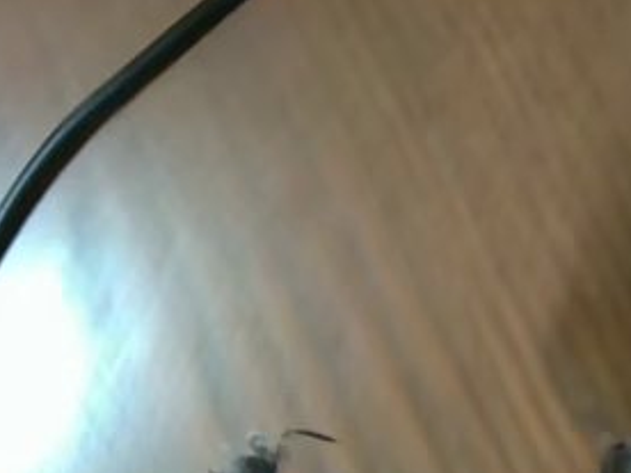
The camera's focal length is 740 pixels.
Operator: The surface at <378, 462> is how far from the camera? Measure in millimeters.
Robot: 177
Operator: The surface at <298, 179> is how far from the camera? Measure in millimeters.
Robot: 177
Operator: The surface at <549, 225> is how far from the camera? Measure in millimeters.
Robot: 170
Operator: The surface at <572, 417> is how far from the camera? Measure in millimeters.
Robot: 171
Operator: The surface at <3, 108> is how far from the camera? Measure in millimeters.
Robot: 185
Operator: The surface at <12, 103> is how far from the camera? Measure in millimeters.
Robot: 185
